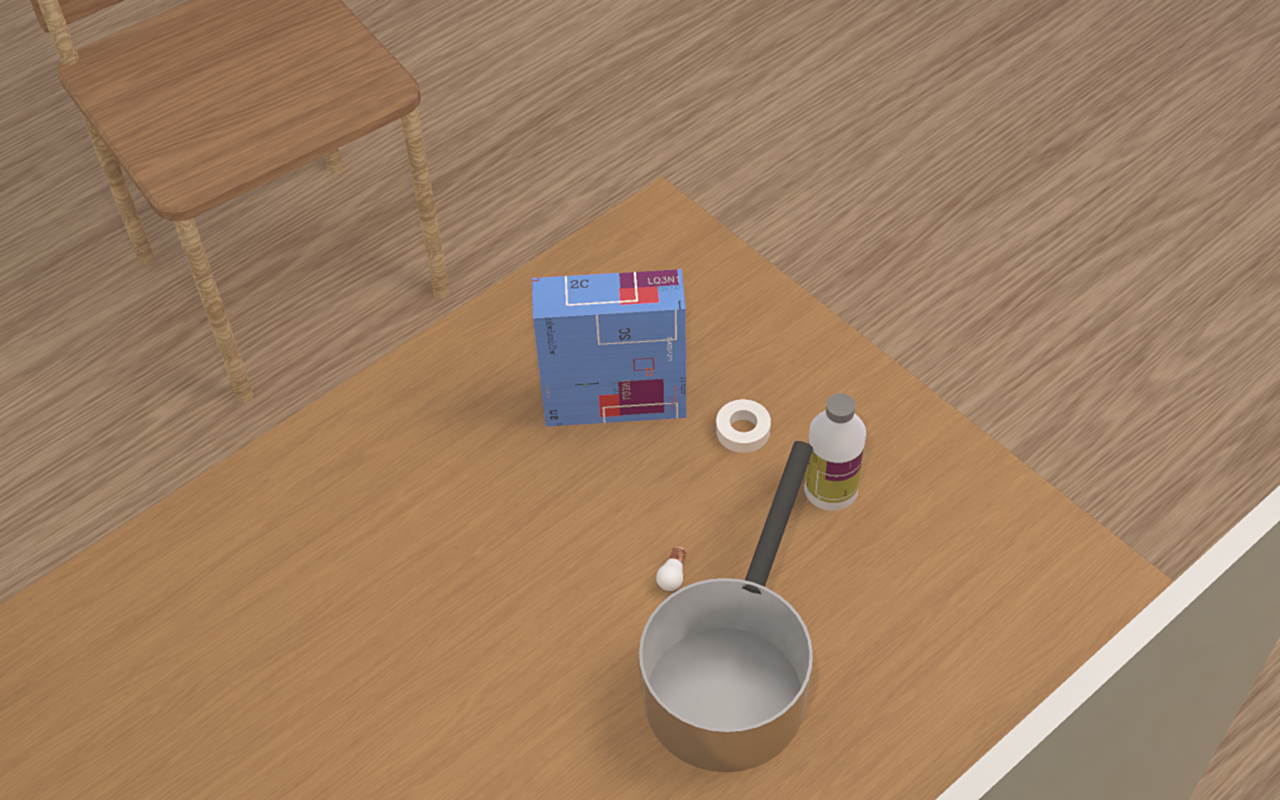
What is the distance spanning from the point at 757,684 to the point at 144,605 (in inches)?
26.10

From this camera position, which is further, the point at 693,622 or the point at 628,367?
the point at 628,367

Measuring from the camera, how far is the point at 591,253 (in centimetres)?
210.5

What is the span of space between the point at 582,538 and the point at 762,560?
23.4 cm

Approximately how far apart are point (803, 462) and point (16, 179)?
76.51 inches

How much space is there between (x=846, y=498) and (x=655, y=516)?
0.693 feet

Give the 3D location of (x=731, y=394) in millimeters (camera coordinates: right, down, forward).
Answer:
(107, -6, 1965)

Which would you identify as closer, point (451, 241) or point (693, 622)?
point (693, 622)

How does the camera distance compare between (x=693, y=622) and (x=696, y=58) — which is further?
(x=696, y=58)

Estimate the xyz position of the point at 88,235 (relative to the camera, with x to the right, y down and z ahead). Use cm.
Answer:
(-98.7, -29.4, 301.4)

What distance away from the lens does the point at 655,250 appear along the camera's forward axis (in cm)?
210.6

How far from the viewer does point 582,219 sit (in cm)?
300.6

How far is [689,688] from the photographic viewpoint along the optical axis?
5.679 feet

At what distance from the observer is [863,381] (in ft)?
6.469

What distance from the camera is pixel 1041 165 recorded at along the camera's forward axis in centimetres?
305.8

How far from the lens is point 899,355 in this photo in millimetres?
2799

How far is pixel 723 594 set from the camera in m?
1.722
